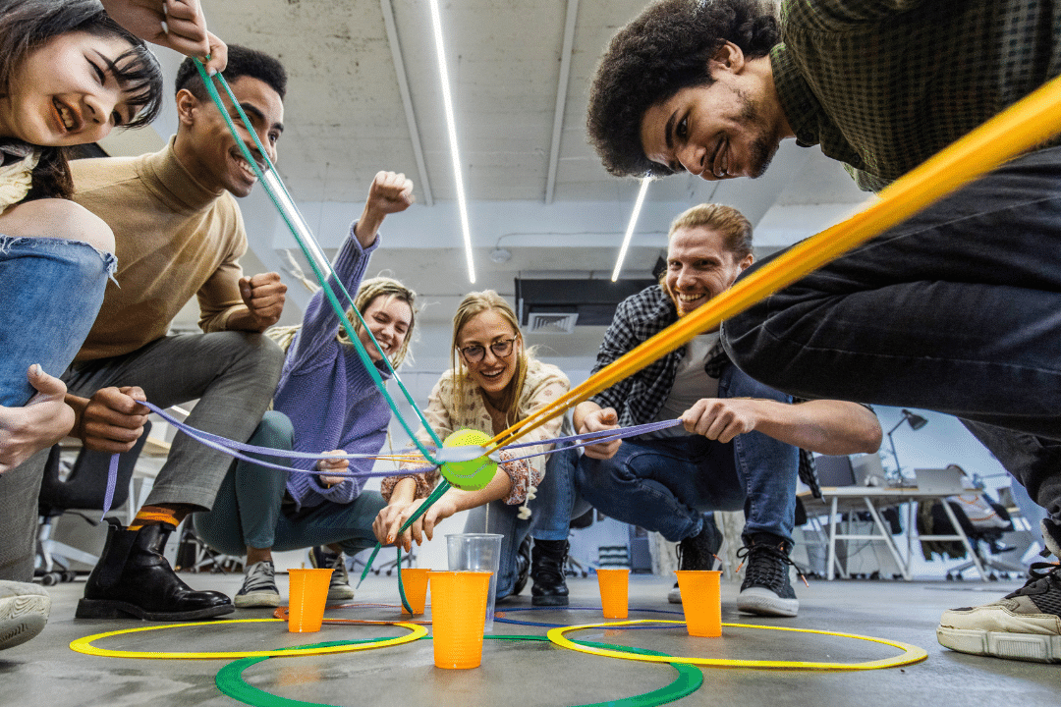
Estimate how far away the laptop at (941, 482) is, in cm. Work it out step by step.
Edges: (915, 479), (961, 478)
Real span ~ 33.7 cm
Span in the image = sqrt((961 - 915)**2 + (479 - 478)**2) = 46 px
Focal length ~ 650 px
Distance from the camera = focal length * real span / span in the image = 650 * 33.7 / 46 = 476.2 cm
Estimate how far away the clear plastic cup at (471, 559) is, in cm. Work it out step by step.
Edges: (485, 533), (485, 631)
Real span ~ 16.0 cm
Span in the image = 631 - 533 = 98 px
Distance from the camera = focal length * real span / span in the image = 650 * 16.0 / 98 = 106.1 cm
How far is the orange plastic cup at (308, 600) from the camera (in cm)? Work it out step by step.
Edges: (310, 569), (310, 631)
Real span ~ 11.0 cm
Span in the image = 631 - 569 = 62 px
Distance from the camera = focal length * real span / span in the image = 650 * 11.0 / 62 = 115.3 cm
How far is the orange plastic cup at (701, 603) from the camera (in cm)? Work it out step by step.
Edges: (699, 570), (699, 636)
Real span ~ 11.4 cm
Span in the image = 636 - 570 = 66 px
Distance from the camera = focal length * real span / span in the image = 650 * 11.4 / 66 = 112.3 cm
